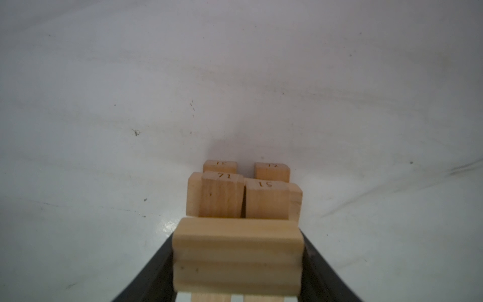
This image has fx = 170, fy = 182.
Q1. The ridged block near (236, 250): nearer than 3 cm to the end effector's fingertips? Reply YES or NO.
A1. YES

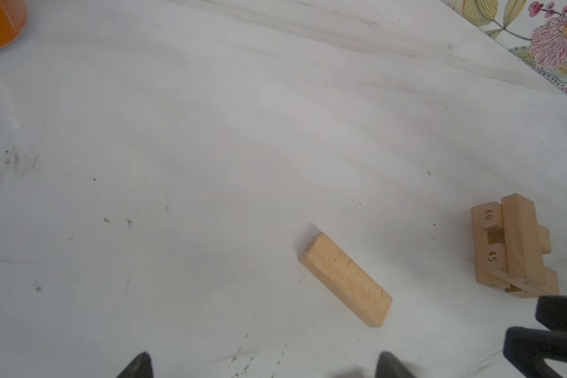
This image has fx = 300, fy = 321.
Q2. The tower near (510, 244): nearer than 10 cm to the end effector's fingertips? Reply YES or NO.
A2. NO

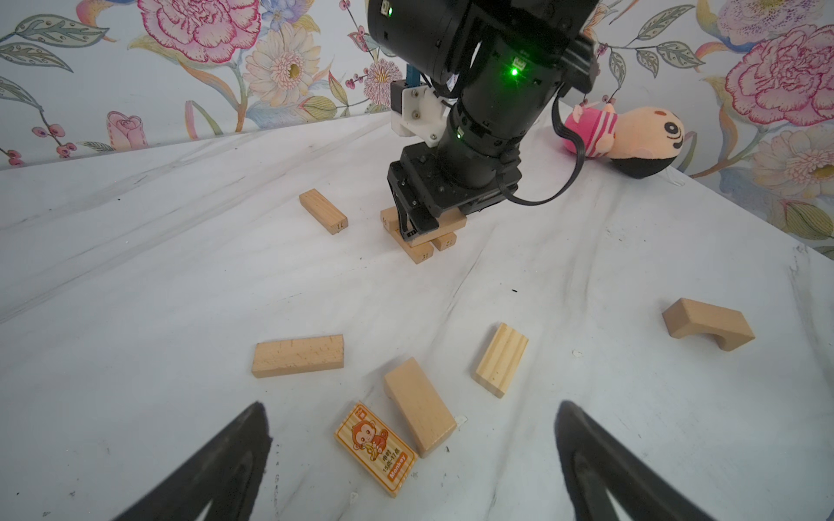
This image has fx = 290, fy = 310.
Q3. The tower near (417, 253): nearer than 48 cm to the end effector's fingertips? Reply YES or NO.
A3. YES

